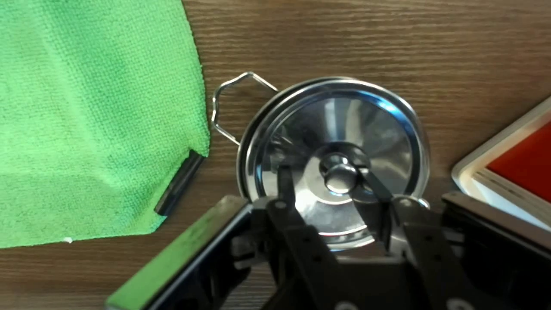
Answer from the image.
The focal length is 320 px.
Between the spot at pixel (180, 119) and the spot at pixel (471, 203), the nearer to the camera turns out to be the spot at pixel (471, 203).
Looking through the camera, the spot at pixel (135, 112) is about 7.5 inches away.
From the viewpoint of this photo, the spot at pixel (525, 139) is 7.5 inches away.
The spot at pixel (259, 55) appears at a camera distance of 7.2 inches.
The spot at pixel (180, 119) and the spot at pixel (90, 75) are 2.1 inches apart.
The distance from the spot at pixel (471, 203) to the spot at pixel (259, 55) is 5.1 inches.
